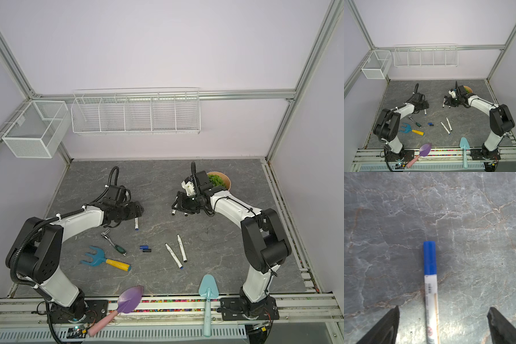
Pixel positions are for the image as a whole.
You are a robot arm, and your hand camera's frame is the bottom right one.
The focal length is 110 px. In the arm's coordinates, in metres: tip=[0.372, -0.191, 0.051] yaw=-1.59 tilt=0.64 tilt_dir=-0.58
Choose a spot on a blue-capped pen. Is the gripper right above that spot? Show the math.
Blue-capped pen: at (430, 285)
Going straight down, the gripper lands at: (430, 304)
Gap right in the picture ≈ 0.000 m
Gap up in the picture ≈ 0.020 m
Picture right, in the arm's axes = (cos(yaw), sin(yaw)) = (cos(-1.59), sin(-1.59)) = (-0.019, -1.000)
Picture up, in the arm's axes = (-sin(yaw), cos(yaw)) = (1.000, -0.019)
Move = gap right × picture right + gap up × picture up = 0.000 × (-0.019, -1.000) + 0.020 × (1.000, -0.019) = (0.020, 0.000) m
Goal = tip + move = (0.372, -0.191) + (0.020, 0.000) = (0.392, -0.191) m
Length of the move = √(0.020² + 0.000²) = 0.02000 m
Lined up (within 0.02 m)? 0.02000 ≥ 0.02, so no
